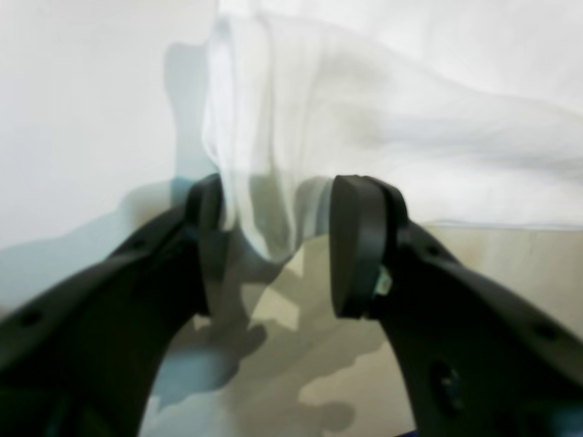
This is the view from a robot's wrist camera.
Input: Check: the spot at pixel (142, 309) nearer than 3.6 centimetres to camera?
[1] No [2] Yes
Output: 1
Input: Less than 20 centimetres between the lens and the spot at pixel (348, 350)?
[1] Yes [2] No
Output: 1
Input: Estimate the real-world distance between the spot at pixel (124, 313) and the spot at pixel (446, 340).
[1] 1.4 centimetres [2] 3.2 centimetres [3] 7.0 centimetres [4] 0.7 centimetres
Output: 3
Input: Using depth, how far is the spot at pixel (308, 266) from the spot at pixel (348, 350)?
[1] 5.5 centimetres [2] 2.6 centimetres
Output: 1
